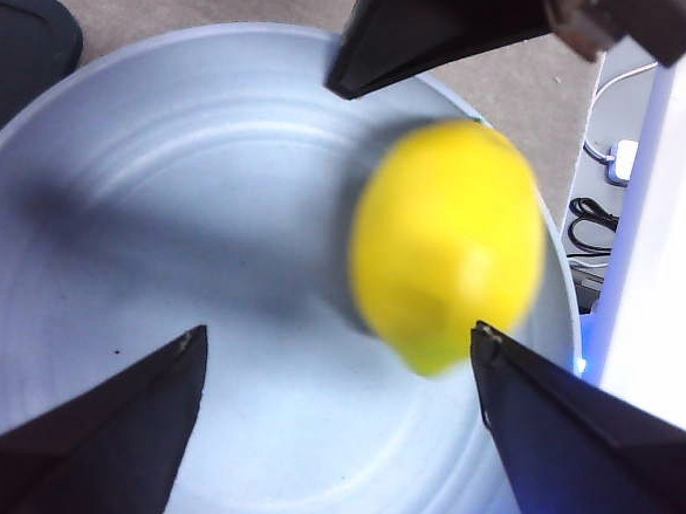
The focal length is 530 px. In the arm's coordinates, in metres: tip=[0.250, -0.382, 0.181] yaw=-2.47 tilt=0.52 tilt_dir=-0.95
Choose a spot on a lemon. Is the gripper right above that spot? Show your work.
Lemon: at (445, 251)
Where the gripper would land: (335, 337)
Gap right in the image: about 0.036 m
Gap up in the image: about 0.033 m
Image right, in the arm's axes = (cos(yaw), sin(yaw)) = (cos(-2.47), sin(-2.47)) = (-0.783, -0.622)
Image up, in the arm's axes = (-sin(yaw), cos(yaw)) = (0.622, -0.783)
Move = gap right * image right + gap up * image up = 0.036 * (-0.783, -0.622) + 0.033 * (0.622, -0.783) = (-0.008, -0.048) m
Target = tip + move = (0.250, -0.382) + (-0.008, -0.048) = (0.242, -0.430) m
Length of the move = sqrt((-0.008)^2 + (-0.048)^2) = 0.049 m
Lined up (within 0.02 m)? 0.049 >= 0.02, so no
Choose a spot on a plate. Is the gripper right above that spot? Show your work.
Plate: at (177, 121)
Where the gripper would land: (335, 337)
Gap right in the image: about -0.058 m
Gap up in the image: about 0.081 m
Image right, in the arm's axes = (cos(yaw), sin(yaw)) = (cos(-2.47), sin(-2.47)) = (-0.783, -0.622)
Image up, in the arm's axes = (-sin(yaw), cos(yaw)) = (0.622, -0.783)
Move = gap right * image right + gap up * image up = -0.058 * (-0.783, -0.622) + 0.081 * (0.622, -0.783) = (0.096, -0.027) m
Target = tip + move = (0.250, -0.382) + (0.096, -0.027) = (0.346, -0.409) m
Length of the move = sqrt(0.096^2 + (-0.027)^2) = 0.100 m
Lined up (within 0.02 m)? 0.100 >= 0.02, so no
